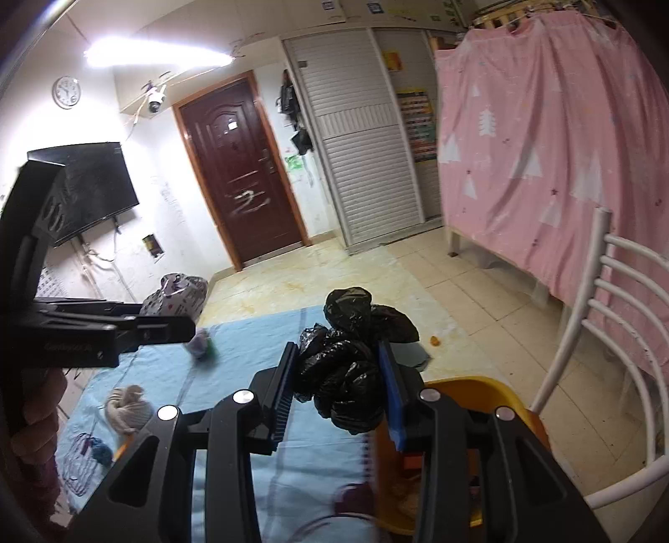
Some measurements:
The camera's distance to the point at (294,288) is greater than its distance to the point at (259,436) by 2.0 meters.
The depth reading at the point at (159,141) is 1.9 meters.
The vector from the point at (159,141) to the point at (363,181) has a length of 2.1 meters.
